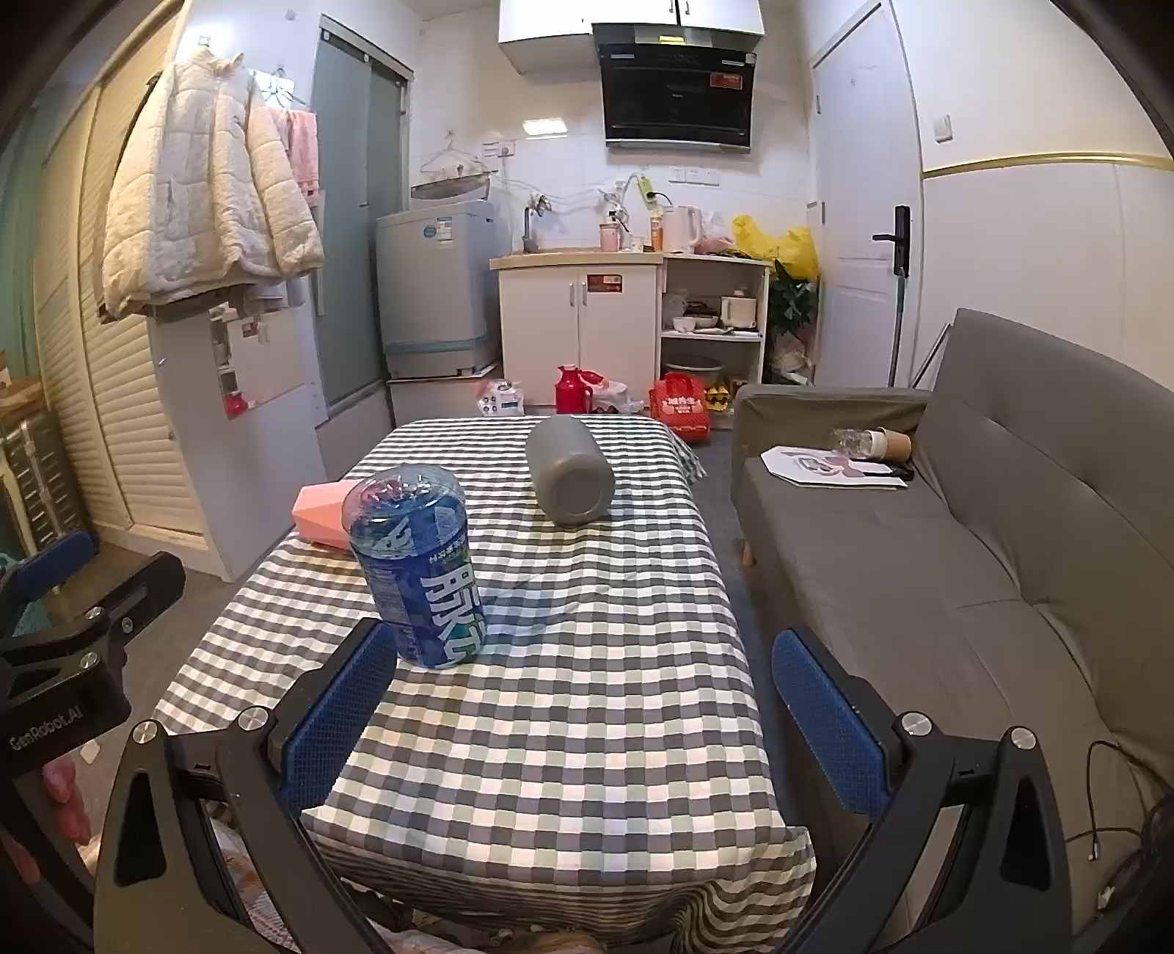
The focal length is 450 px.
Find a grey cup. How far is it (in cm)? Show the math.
Location: (571, 470)
Opposite edges: (532, 481), (606, 458)
Apparent size = √((606 - 532)² + (481 - 458)²) = 77 px
Actual size ≈ 6.6 cm
Depth = focal length · actual size / apparent size = 450 · 6.6 / 77 = 38.6 cm
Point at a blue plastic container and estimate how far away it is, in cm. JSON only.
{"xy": [419, 566], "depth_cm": 22.4}
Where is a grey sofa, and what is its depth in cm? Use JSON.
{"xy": [954, 551], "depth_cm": 65.5}
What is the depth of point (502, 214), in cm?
202.3
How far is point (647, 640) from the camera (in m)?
0.276
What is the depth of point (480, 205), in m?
1.788
